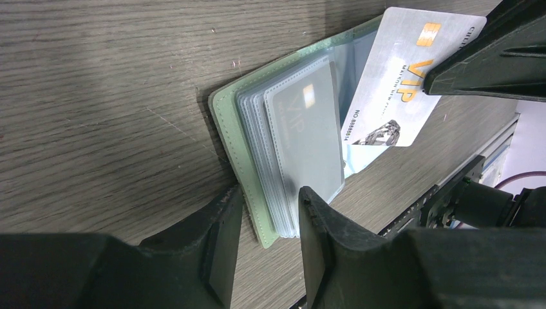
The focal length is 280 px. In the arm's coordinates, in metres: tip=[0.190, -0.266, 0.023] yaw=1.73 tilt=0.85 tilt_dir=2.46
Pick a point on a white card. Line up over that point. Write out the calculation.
White card: at (422, 35)
Going straight down, the gripper lands at: (268, 189)
Error right in the image ≈ 0.067 m
Error up in the image ≈ 0.077 m
Image right, in the arm's axes = (cos(yaw), sin(yaw)) = (cos(1.73), sin(1.73)) = (-0.159, 0.987)
Image up, in the arm's axes = (-sin(yaw), cos(yaw)) = (-0.987, -0.159)
Move = error right × image right + error up × image up = 0.067 × (-0.159, 0.987) + 0.077 × (-0.987, -0.159) = (-0.087, 0.054) m
Goal = tip + move = (0.190, -0.266) + (-0.087, 0.054) = (0.103, -0.212) m
Distance to move = √((-0.087)² + 0.054²) = 0.102 m
Lined up already (within 0.02 m)? 0.102 ≥ 0.02, so no
